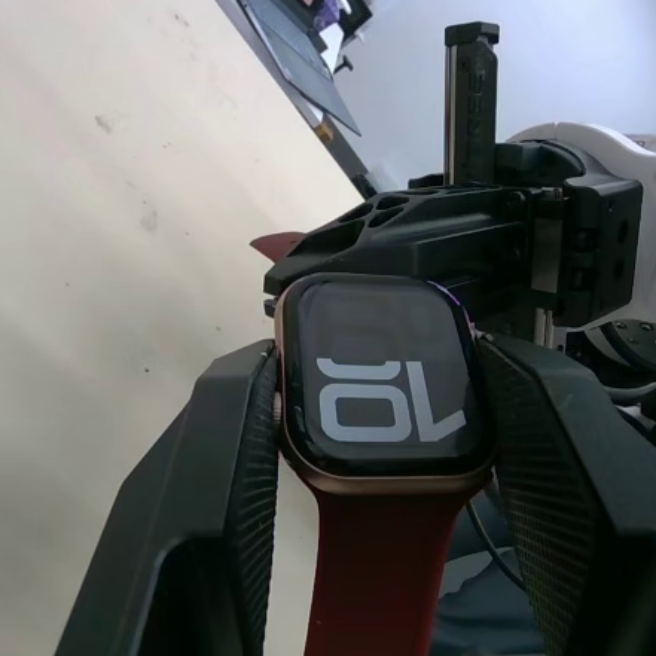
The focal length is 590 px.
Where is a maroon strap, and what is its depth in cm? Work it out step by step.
Location: (383, 545)
Edge pixels: (317, 571), (440, 578)
Apparent span = √((440 − 317)² + (578 − 571)²) = 123 px
Actual span ≈ 2.0 cm
Depth = focal length × actual span / apparent span = 590 × 2.0 / 123 = 9.6 cm
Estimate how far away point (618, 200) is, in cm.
14.0
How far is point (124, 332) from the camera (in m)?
0.209
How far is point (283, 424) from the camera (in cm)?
8.9
